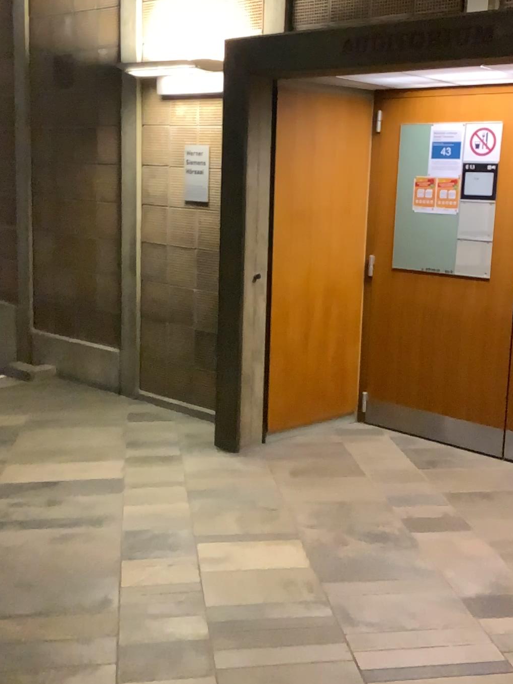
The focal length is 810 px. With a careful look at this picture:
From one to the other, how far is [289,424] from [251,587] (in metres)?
1.86

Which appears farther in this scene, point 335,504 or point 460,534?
point 335,504

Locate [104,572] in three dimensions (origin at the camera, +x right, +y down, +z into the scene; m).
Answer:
(-0.58, 0.88, 3.17)

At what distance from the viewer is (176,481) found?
162 inches

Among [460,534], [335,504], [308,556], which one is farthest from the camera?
[335,504]

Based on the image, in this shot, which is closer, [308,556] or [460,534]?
[308,556]

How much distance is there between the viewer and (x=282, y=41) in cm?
395

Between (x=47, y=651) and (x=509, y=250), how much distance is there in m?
3.09

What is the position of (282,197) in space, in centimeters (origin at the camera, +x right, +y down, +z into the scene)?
(15, -82, 452)

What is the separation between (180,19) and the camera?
4.85 metres

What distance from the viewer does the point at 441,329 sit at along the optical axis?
15.6 feet

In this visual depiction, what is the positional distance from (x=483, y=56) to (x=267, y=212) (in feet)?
4.92

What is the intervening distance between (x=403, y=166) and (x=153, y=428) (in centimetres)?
216

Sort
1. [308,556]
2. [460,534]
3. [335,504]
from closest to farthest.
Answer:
[308,556] < [460,534] < [335,504]

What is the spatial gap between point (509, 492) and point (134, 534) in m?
1.89

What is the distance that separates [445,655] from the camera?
2706 mm

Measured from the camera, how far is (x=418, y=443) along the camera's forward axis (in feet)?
15.8

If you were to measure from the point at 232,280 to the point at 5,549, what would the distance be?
1804 millimetres

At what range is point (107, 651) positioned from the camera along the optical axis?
2667 millimetres

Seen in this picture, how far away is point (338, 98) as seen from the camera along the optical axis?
4.61m

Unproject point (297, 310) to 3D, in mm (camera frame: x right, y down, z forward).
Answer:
(241, -183, 4747)

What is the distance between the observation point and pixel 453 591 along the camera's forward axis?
3117mm
